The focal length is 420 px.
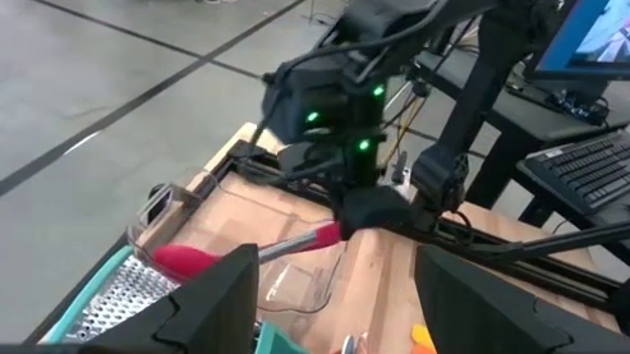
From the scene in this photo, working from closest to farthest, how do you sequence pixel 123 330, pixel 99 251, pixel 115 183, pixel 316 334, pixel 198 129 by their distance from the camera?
pixel 123 330 → pixel 316 334 → pixel 99 251 → pixel 115 183 → pixel 198 129

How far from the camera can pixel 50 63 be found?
257.0cm

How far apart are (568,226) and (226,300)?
3.394 feet

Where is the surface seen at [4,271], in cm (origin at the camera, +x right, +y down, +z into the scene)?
(-109.3, 33.2, 139.6)

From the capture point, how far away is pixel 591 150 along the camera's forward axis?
3.327 ft

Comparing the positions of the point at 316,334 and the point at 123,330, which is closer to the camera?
the point at 123,330

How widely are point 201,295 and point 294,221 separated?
0.639 metres

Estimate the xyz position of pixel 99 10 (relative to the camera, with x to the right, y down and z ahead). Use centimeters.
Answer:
(-178.8, -137.6, 338.0)

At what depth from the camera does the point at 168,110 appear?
2468 millimetres

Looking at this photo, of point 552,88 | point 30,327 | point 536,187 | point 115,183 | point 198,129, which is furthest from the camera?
point 198,129

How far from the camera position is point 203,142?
2293mm

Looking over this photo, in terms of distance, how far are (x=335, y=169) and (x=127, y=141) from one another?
198.4cm

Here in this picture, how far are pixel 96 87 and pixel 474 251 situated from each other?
246.5cm

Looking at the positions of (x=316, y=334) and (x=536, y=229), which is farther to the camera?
(x=536, y=229)

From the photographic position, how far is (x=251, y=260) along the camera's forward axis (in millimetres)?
94

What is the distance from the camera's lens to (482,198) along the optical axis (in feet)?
3.514

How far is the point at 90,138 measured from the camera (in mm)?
2086

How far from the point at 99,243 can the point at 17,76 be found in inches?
58.16

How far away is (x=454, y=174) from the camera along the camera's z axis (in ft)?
2.141

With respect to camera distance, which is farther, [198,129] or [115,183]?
[198,129]

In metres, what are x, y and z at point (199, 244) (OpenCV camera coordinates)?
(-0.174, 0.102, 0.617)

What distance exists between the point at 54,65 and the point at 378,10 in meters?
2.811

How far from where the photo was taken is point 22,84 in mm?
2313
